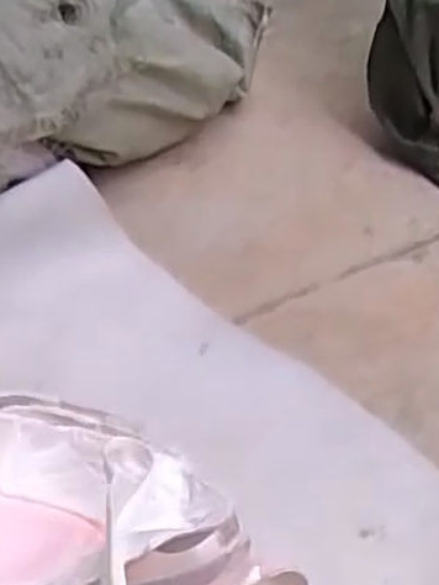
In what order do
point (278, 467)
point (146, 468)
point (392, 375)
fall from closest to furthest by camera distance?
point (146, 468) → point (278, 467) → point (392, 375)

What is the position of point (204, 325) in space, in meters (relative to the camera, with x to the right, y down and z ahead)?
(-0.017, 0.041, 0.981)

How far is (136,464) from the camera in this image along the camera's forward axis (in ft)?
1.534

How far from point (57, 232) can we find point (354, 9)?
800mm

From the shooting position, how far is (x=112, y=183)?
4.020 feet

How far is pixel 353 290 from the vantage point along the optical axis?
1.030m

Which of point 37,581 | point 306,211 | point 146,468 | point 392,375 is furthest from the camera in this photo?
point 306,211

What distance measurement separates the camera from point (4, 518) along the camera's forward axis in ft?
1.481

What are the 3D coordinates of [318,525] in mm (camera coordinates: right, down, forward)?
(97, 227, 773)

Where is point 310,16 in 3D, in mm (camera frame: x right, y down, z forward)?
(173, -502, 1607)

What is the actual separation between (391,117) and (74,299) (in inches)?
20.81

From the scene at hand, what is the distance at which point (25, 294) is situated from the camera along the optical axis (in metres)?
1.051

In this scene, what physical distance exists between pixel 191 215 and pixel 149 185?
9.2cm

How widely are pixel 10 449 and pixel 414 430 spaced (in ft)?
1.632

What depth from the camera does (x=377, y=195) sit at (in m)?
1.174

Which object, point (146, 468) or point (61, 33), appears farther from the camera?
point (61, 33)

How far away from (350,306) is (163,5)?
570mm

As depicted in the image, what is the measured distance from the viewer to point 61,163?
3.718ft

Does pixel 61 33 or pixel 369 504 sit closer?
pixel 369 504

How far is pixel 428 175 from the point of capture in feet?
3.850

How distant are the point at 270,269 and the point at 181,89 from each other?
0.296 m

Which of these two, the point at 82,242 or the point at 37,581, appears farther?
the point at 82,242

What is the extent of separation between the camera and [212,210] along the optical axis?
1.170 metres
